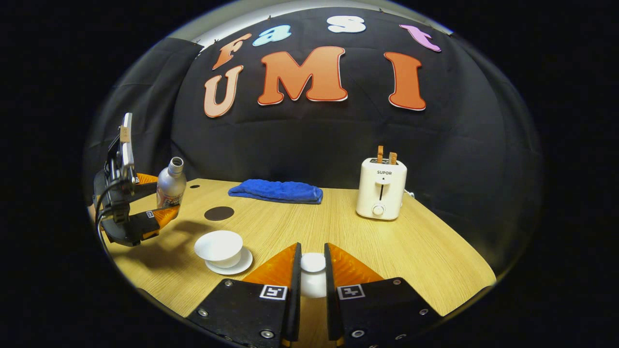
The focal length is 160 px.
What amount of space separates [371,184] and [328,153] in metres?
0.254

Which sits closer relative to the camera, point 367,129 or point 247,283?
point 247,283

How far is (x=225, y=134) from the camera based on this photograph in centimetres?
58.2

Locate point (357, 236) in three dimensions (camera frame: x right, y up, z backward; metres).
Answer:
(0.106, -0.111, -0.304)

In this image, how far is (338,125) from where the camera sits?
0.485 metres

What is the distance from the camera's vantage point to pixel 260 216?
0.394 metres

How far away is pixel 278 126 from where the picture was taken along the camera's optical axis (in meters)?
0.526

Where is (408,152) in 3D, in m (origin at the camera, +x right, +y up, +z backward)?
(0.360, 0.144, -0.463)

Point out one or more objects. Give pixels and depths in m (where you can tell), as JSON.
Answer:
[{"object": "white lid", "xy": [314, 263]}, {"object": "table", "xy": [387, 246], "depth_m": 0.261}, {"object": "teacup", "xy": [218, 247]}]

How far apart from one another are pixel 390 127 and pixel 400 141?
6.2 centimetres

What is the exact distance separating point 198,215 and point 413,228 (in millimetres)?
560

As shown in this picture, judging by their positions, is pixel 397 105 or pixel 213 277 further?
pixel 397 105

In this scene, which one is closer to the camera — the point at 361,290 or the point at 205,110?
the point at 361,290

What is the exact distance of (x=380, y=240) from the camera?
283 millimetres

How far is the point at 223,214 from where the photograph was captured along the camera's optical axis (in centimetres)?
38.7

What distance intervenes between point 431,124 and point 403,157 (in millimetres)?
190

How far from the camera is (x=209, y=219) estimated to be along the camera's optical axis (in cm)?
35.2

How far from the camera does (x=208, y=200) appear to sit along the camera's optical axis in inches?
18.59
